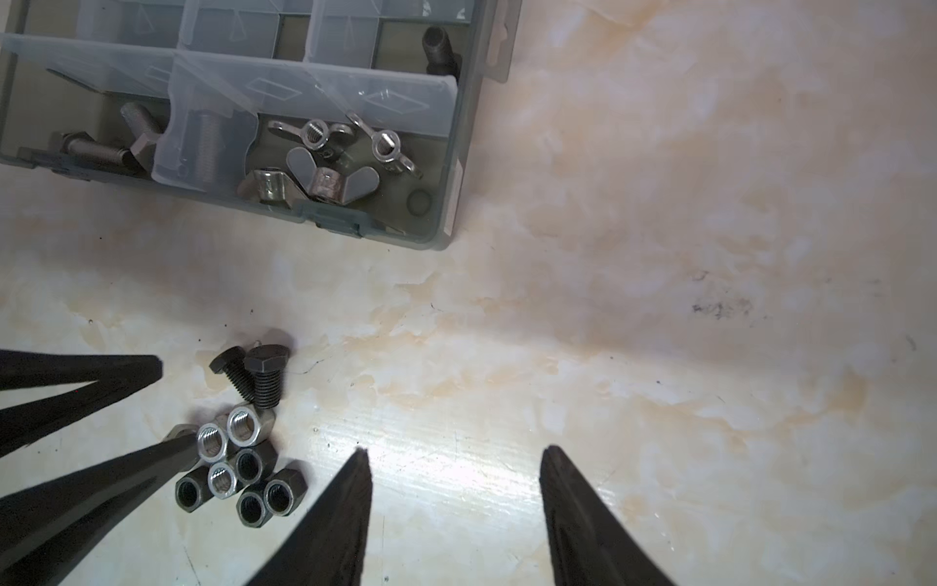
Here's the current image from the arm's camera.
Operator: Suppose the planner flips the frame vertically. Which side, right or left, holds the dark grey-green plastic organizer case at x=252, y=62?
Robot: left
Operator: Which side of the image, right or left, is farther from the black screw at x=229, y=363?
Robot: right
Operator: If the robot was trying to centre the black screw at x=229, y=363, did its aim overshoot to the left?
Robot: no
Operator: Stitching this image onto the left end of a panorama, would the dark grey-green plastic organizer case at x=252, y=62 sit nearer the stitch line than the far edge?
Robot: no
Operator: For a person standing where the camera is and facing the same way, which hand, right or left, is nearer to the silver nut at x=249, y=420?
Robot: left
